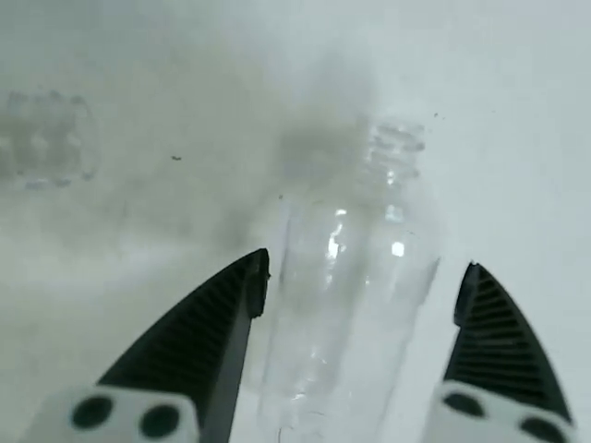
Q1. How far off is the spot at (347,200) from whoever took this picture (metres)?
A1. 0.135 m

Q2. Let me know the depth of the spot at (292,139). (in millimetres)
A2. 127 mm

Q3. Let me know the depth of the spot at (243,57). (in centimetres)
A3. 11.7 cm

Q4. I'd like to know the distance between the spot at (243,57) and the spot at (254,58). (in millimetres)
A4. 3 mm

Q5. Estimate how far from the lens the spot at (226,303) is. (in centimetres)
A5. 10.9 cm

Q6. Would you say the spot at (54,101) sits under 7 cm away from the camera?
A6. nope

